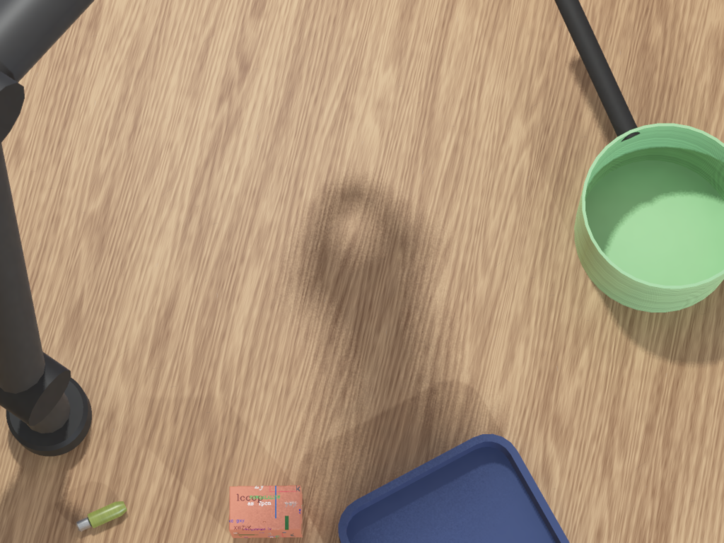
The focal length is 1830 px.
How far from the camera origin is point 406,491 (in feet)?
5.864

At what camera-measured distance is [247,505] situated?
1.737 metres

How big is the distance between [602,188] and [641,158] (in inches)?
2.01

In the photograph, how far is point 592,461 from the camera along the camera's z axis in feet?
5.900

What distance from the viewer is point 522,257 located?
1859 millimetres

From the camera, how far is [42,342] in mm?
1835

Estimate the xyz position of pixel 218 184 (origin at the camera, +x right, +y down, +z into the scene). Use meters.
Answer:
(-0.148, -0.089, 1.883)

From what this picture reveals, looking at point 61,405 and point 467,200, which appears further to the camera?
point 467,200

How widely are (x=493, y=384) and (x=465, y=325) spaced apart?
66 millimetres

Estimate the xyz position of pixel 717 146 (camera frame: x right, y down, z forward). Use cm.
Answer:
(35.0, -12.4, 179.9)

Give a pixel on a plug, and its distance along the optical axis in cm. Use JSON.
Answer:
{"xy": [102, 515], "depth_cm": 177.0}

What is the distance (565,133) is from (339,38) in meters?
0.259

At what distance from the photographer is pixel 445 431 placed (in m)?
1.807

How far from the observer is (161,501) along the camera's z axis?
178.9cm

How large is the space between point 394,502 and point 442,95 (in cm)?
43.2

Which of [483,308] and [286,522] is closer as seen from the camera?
[286,522]

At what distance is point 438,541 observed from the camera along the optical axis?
5.817 ft
